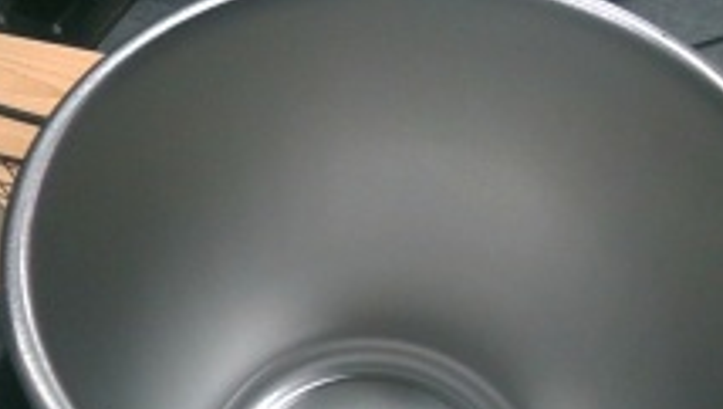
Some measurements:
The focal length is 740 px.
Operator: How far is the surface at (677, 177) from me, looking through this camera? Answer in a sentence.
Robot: Relative to the camera, the surface at (677, 177) sits at a depth of 91 mm.
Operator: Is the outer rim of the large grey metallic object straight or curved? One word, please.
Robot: Curved
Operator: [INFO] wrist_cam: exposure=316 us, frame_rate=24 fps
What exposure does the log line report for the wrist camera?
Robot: 316 us
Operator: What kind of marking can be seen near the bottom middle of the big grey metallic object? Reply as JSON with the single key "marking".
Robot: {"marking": "curved raised ridges"}
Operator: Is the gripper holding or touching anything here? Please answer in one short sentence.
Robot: No gripper fingers are visible, so I can't see it holding or touching anything.
